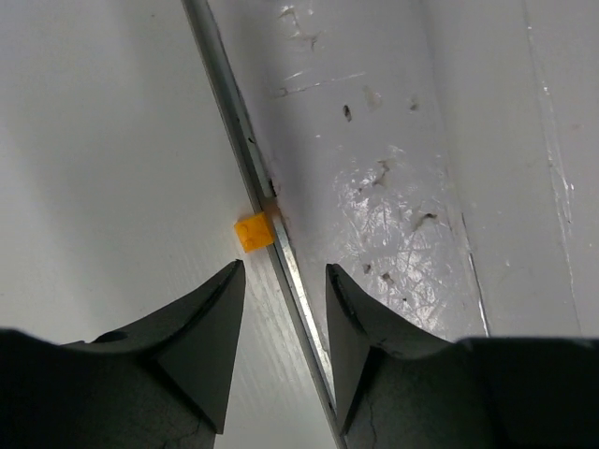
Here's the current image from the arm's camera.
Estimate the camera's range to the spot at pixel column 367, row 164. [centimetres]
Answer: ~18 centimetres.
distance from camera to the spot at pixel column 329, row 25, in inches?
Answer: ~7 inches.
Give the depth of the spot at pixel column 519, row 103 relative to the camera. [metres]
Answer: ~0.18 metres.
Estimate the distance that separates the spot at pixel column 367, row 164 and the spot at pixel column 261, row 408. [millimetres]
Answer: ~157 millimetres.
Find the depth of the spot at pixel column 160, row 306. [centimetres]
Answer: ~21 centimetres.
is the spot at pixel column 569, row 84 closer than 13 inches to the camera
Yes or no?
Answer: Yes.
